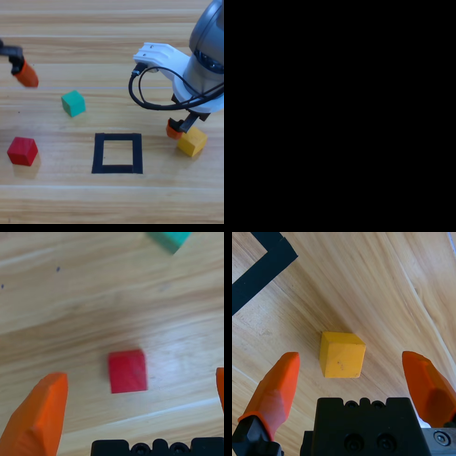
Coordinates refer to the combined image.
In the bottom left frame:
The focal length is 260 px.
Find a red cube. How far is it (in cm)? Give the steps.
Position in the image: (127, 371)
Edge pixels: (109, 373), (146, 369)
Size in pixels = √((146 − 109)² + (373 − 369)²) = 37 px
Physical size ≈ 4.0 cm
Distance = focal length × physical size ÷ size in pixels = 260 × 4.0 ÷ 37 = 28.1 cm
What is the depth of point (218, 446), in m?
0.078
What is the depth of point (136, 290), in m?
0.300
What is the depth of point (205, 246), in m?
0.293
